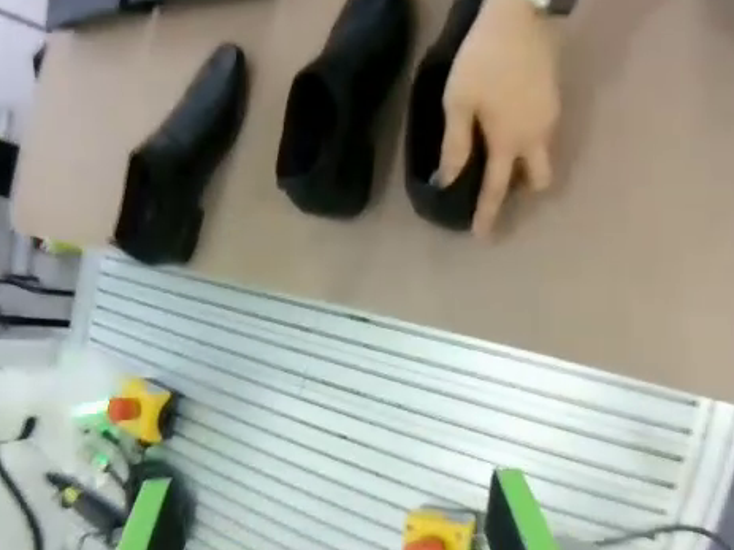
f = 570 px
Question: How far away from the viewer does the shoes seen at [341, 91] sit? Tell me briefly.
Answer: The estimated depth of the shoes seen at [341, 91] from the camera is 0.486 m.

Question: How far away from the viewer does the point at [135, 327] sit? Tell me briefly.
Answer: The estimated depth of the point at [135, 327] from the camera is 0.898 m.

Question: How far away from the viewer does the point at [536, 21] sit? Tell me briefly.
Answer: The estimated depth of the point at [536, 21] from the camera is 0.393 m.

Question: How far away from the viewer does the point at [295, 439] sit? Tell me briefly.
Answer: The estimated depth of the point at [295, 439] from the camera is 0.740 m.

